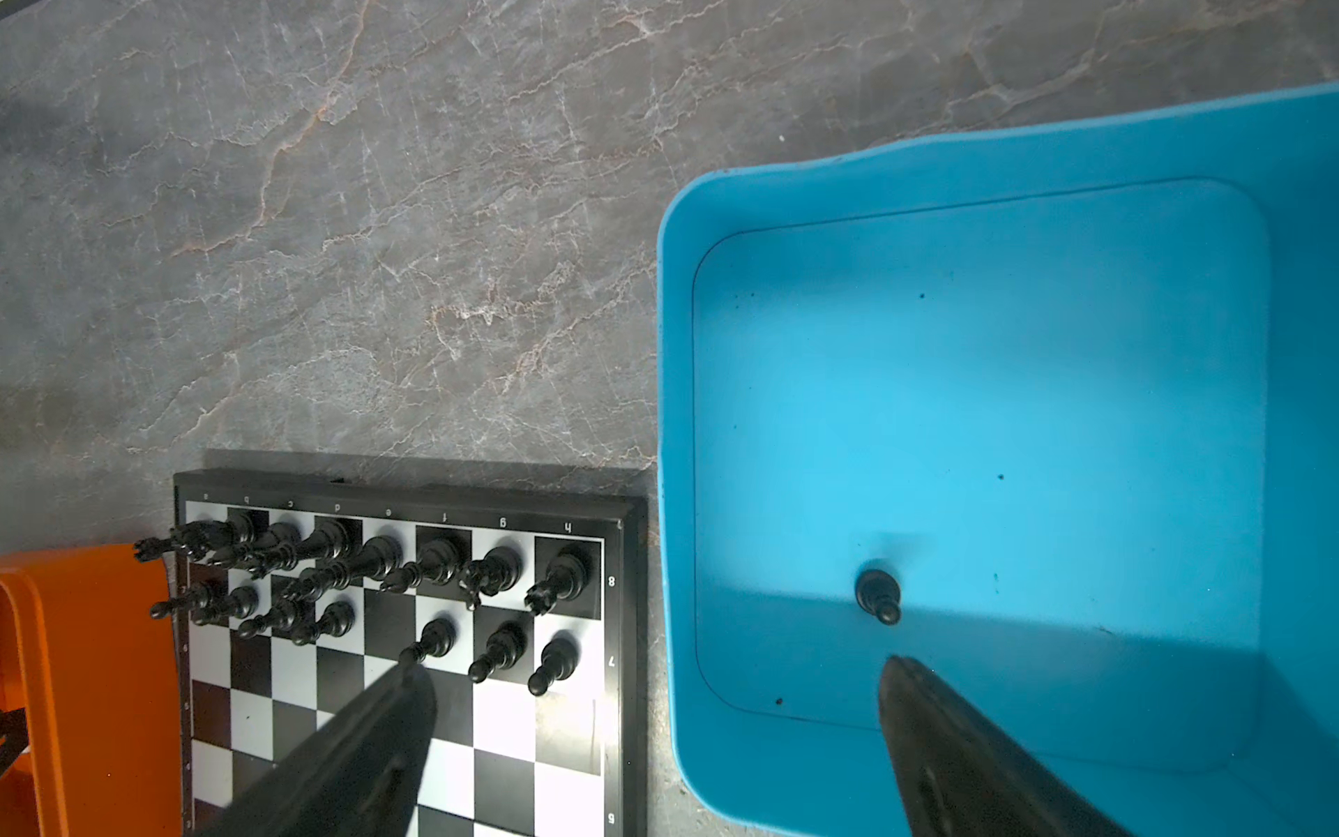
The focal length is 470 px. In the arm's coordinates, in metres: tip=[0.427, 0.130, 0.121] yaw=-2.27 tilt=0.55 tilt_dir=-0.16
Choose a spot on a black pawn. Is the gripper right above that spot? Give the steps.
Black pawn: pixel (560, 652)
Where the gripper would land: (726, 547)
Error right in the picture ≈ -0.067 m
Error up in the picture ≈ -0.041 m
Picture right, in the arm's axes = (cos(yaw), sin(yaw)) = (cos(-2.27), sin(-2.27)) = (-0.644, -0.765)
Picture up, in the arm's axes = (-sin(yaw), cos(yaw)) = (0.765, -0.644)
Move = error right × picture right + error up × picture up = -0.067 × (-0.644, -0.765) + (-0.041) × (0.765, -0.644) = (0.012, 0.078) m
Goal = tip + move = (0.427, 0.130) + (0.012, 0.078) = (0.439, 0.208) m
Distance to move = √(0.012² + 0.078²) = 0.079 m
Lined up (within 0.02 m)? 0.079 ≥ 0.02, so no
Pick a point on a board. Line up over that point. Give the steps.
Board: pixel (537, 765)
Where the gripper would land: (726, 547)
Error right in the picture ≈ -0.083 m
Error up in the picture ≈ -0.093 m
Picture right, in the arm's axes = (cos(yaw), sin(yaw)) = (cos(-2.27), sin(-2.27)) = (-0.644, -0.765)
Picture up, in the arm's axes = (-sin(yaw), cos(yaw)) = (0.765, -0.644)
Move = error right × picture right + error up × picture up = -0.083 × (-0.644, -0.765) + (-0.093) × (0.765, -0.644) = (-0.018, 0.123) m
Goal = tip + move = (0.427, 0.130) + (-0.018, 0.123) = (0.409, 0.253) m
Distance to move = √((-0.018)² + 0.123²) = 0.124 m
Lined up before the move (within 0.02 m)? 0.124 ≥ 0.02, so no
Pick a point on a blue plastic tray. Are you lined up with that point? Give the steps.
Blue plastic tray: pixel (1001, 341)
Where the gripper would land: (726, 547)
Error right in the picture ≈ 0.099 m
Error up in the picture ≈ 0.075 m
Picture right, in the arm's axes = (cos(yaw), sin(yaw)) = (cos(-2.27), sin(-2.27)) = (-0.644, -0.765)
Picture up, in the arm's axes = (-sin(yaw), cos(yaw)) = (0.765, -0.644)
Move = error right × picture right + error up × picture up = 0.099 × (-0.644, -0.765) + 0.075 × (0.765, -0.644) = (-0.006, -0.124) m
Goal = tip + move = (0.427, 0.130) + (-0.006, -0.124) = (0.421, 0.006) m
Distance to move = √((-0.006)² + (-0.124)²) = 0.124 m
Lined up (within 0.02 m)? 0.124 ≥ 0.02, so no
